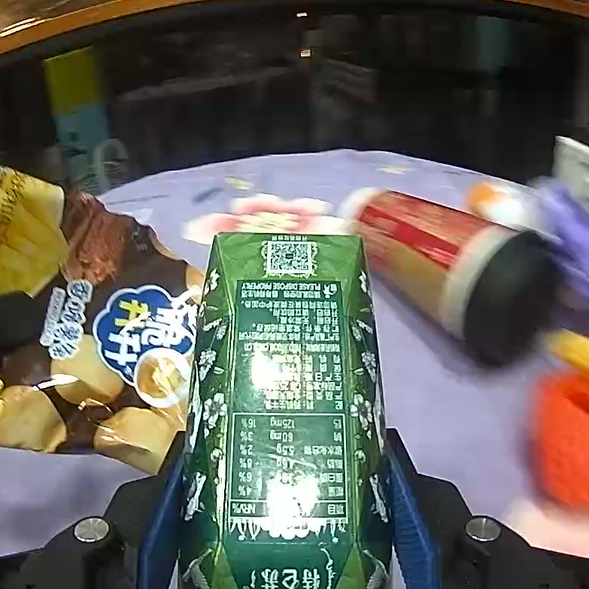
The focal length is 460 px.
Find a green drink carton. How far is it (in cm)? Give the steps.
Location: (286, 403)
Opposite edges: (183, 488), (385, 478)
Apparent size = √((385 - 183)² + (488 - 478)²) = 202 px
Physical size ≈ 4.3 cm
Depth = focal length · physical size / apparent size = 460 · 4.3 / 202 = 9.8 cm
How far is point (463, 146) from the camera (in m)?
1.47
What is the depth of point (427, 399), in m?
0.27
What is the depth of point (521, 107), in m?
1.25
